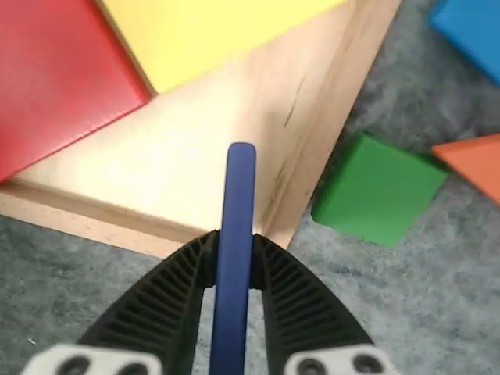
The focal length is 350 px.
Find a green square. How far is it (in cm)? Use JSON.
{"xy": [379, 188], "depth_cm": 12.6}
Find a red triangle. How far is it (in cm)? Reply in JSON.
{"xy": [55, 77], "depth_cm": 11.4}
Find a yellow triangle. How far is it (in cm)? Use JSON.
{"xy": [210, 31], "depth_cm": 10.5}
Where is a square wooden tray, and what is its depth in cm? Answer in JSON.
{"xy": [327, 148], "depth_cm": 12.0}
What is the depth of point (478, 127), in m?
0.125
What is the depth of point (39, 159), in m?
0.125
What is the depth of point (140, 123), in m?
0.126
